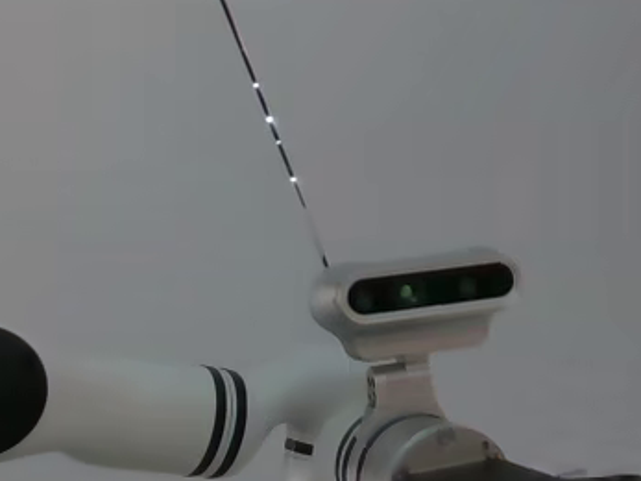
1. Under 200 cm from the camera, the spot at (632, 402)?
A) Yes
B) No
A
2. How far back from the lens is the spot at (523, 448)?
A) 91.2 cm
B) 186.7 cm
A
3. What distance is the spot at (427, 110) from the camera at?
A) 92.7 cm
B) 61.5 cm
C) 139.5 cm
A
